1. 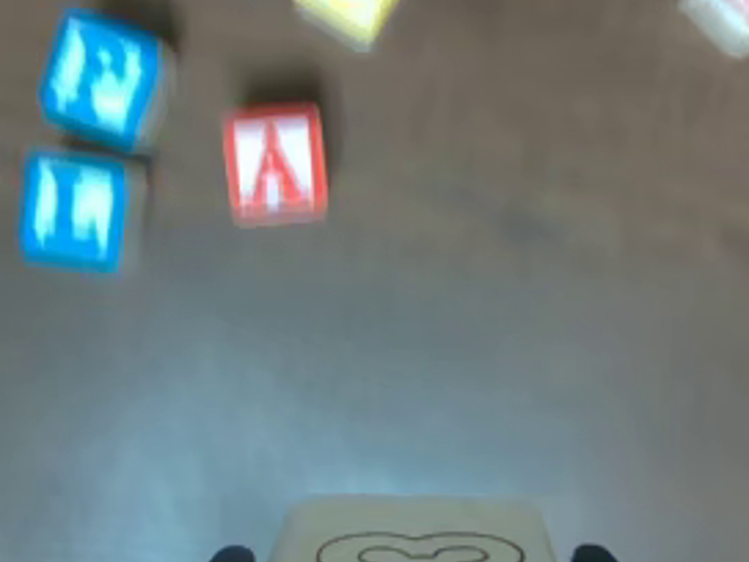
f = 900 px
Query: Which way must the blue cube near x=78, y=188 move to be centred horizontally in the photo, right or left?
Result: Right
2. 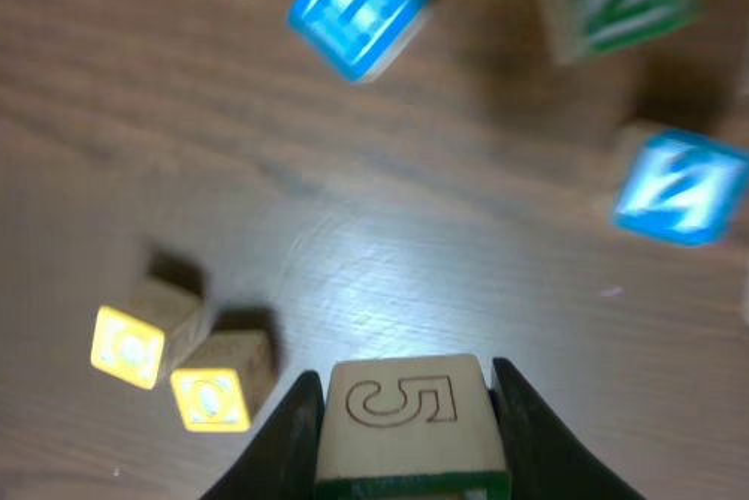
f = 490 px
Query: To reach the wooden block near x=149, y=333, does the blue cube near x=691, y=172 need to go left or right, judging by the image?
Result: Left
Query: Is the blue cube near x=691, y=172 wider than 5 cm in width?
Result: No
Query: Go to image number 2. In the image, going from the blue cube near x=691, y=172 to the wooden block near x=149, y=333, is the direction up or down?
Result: Down
